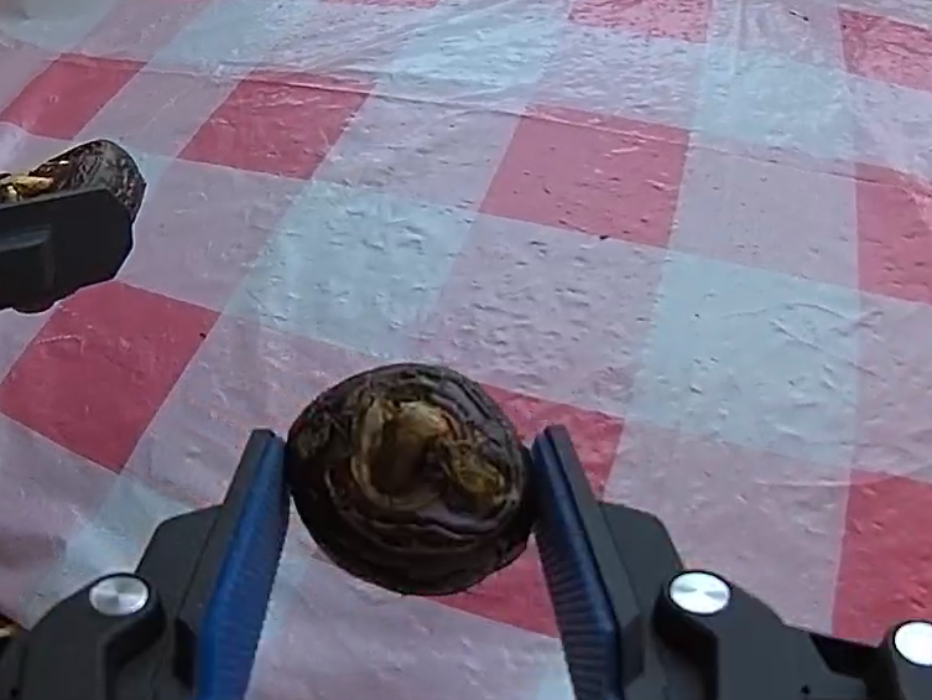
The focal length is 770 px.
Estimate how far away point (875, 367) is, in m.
0.171
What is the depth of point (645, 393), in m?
0.178
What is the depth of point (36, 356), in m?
0.212
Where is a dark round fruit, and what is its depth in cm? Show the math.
Pixel: (405, 468)
Edges: (347, 378), (475, 582)
Size in pixels = sqrt((475 - 347)**2 + (582 - 378)**2) = 241 px
Actual size ~ 3.7 cm
Distance from the camera = focal length * actual size / size in pixels = 770 * 3.7 / 241 = 11.8 cm
